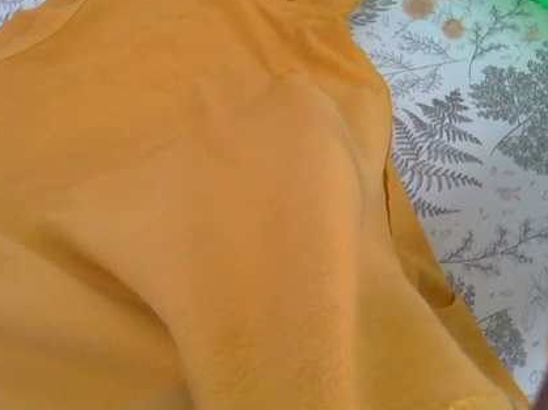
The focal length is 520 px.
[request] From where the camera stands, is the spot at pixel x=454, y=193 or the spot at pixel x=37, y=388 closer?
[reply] Closer: the spot at pixel x=37, y=388
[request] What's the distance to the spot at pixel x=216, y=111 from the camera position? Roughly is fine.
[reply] The camera is 417 millimetres from the spot at pixel x=216, y=111.
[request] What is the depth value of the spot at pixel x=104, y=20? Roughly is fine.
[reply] Somewhere near 459 millimetres.
